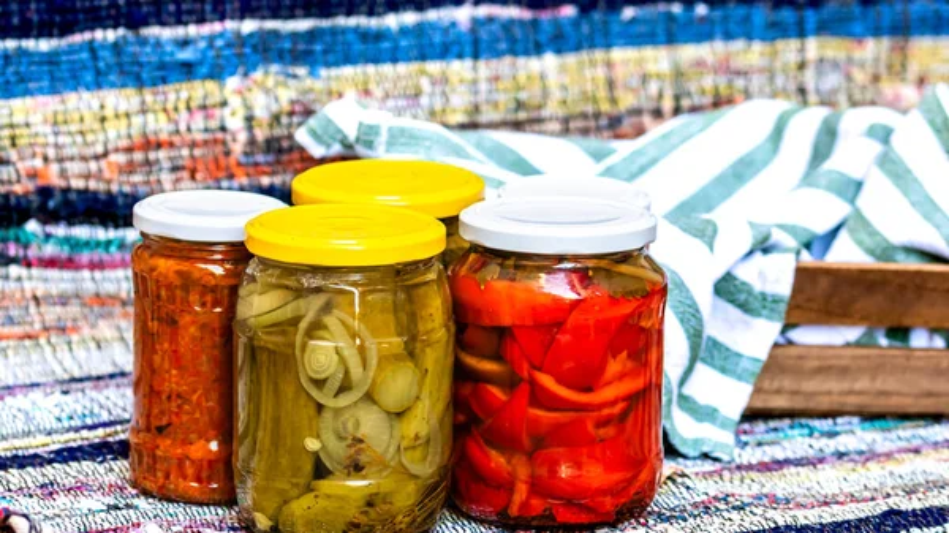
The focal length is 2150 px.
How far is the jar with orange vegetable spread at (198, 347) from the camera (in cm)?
93.2
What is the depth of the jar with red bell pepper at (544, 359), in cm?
91.2
